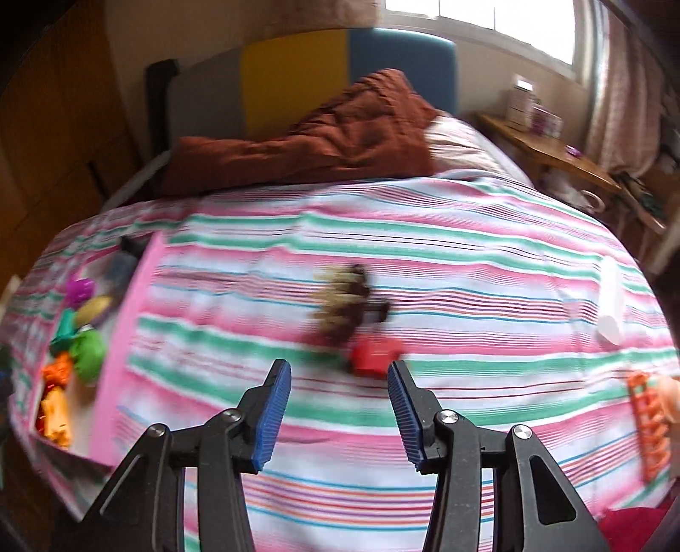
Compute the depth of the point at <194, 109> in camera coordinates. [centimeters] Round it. 70 centimeters
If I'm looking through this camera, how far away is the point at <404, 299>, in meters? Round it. 0.24 meters
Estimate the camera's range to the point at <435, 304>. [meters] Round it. 0.23 meters
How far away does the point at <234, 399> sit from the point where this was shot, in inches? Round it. 7 inches
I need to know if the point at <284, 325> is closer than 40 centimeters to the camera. yes
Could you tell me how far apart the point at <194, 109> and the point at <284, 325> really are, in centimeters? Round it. 102 centimeters
